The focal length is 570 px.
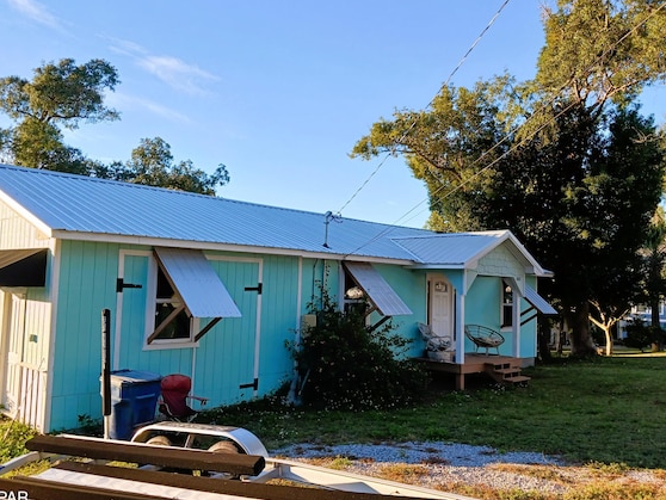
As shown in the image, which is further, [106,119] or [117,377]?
[106,119]

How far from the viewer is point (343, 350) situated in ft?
35.4

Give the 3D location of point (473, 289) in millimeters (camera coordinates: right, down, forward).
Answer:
(3800, 1066, 15580)

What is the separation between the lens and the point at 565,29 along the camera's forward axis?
16.4m

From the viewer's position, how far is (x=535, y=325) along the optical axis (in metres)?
18.9

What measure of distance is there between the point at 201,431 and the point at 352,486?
1448 mm

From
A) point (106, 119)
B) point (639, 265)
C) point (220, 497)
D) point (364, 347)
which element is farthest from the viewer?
point (106, 119)

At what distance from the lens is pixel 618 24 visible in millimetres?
14656

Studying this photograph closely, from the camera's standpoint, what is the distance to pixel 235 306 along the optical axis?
9364mm

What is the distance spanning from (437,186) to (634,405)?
16682 millimetres

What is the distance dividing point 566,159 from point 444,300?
9394 millimetres

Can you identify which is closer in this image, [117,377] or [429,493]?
[429,493]

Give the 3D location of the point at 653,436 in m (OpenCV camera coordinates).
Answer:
(4.83, 2.81, 8.80)

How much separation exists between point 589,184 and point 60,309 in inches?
692

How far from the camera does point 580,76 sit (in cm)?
1635

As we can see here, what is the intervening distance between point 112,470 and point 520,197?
19.4 metres

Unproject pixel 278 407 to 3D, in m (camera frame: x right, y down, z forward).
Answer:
(-0.98, 2.84, 10.28)

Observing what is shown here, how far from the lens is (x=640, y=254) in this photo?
2278 cm

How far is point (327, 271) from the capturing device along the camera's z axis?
1213 centimetres

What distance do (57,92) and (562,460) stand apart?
2621 cm

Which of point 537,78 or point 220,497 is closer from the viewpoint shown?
point 220,497

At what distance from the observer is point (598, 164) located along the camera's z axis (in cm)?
2027

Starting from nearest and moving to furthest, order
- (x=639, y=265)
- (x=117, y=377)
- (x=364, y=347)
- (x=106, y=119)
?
(x=117, y=377)
(x=364, y=347)
(x=639, y=265)
(x=106, y=119)
